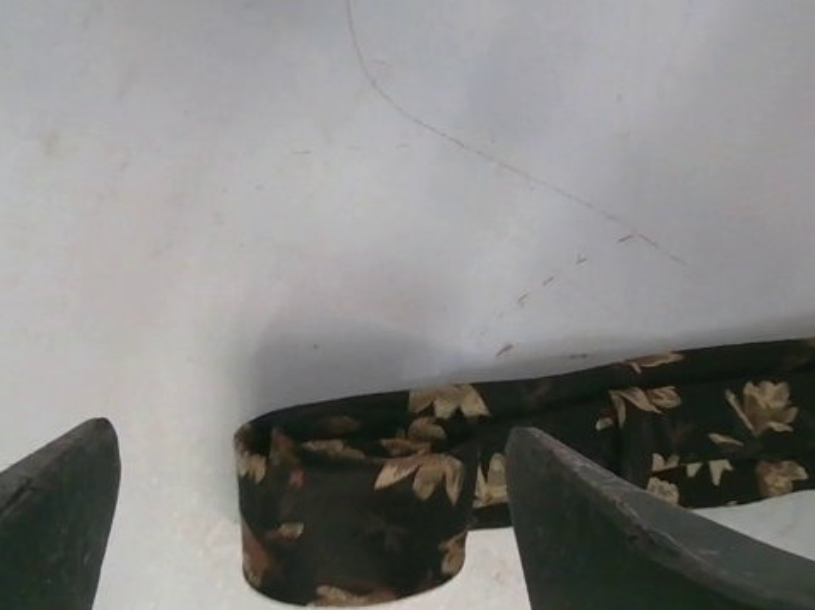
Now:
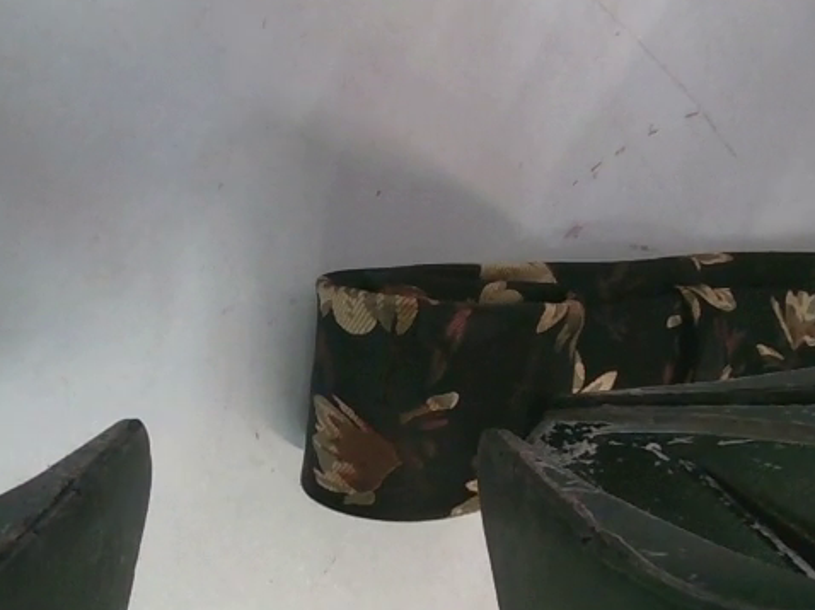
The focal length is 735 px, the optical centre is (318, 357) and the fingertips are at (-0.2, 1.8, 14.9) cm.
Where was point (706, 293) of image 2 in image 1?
[636, 397]
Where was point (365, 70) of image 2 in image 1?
[292, 260]
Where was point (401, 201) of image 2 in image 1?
[336, 349]
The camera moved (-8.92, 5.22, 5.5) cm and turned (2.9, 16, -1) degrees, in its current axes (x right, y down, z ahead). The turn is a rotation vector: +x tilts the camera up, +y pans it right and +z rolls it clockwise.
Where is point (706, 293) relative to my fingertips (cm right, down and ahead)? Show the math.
Same point in image 1: (636, 397)
Lens distortion: small
With the camera's turn undone = (636, 397) rotated by (-2.9, -16, 1) degrees = (413, 434)
Shift in x = 413 - 706 = -293 px
Pixels from centre = 413 - 318 = 95 px
Depth = (focal length * move right - pixels from centre * move ahead) / shift = (735 * (-8.92) - 95 * 5.5) / (-293) = (-6556.2 - 522.5) / (-293) = -7078.7 / (-293) = 24.2 cm
Right of the camera = (x - centre x) * depth / focal length = (706 - 318) * 24.2 / 735 = 12.8 cm
Down from the camera = (y - centre y) * depth / focal length = (293 - 357) * 24.2 / 735 = -2.1 cm
From the fingertips = (right, down, depth) - fingertips = (12.8, -2.1, 24.2) - (-0.2, 1.8, 14.9) = (13.0, -3.9, 9.3) cm
Between the fingers? no
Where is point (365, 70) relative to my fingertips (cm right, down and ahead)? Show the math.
Same point in image 1: (292, 260)
Lens distortion: small
With the camera's turn undone = (292, 260) rotated by (-2.9, -16, 1) degrees = (81, 292)
Shift in x = 81 - 365 = -284 px
Pixels from centre = 81 - 318 = -237 px
Depth = (focal length * move right - pixels from centre * move ahead) / shift = (735 * (-8.92) - (-237) * 5.5) / (-284) = (-6556.2 - (-1303.5)) / (-284) = -5252.7 / (-284) = 18.5 cm
Right of the camera = (x - centre x) * depth / focal length = (365 - 318) * 18.5 / 735 = 1.2 cm
Down from the camera = (y - centre y) * depth / focal length = (70 - 357) * 18.5 / 735 = -7.2 cm
From the fingertips = (right, down, depth) - fingertips = (1.2, -7.2, 18.5) - (-0.2, 1.8, 14.9) = (1.4, -9.0, 3.6) cm
Between the fingers? no
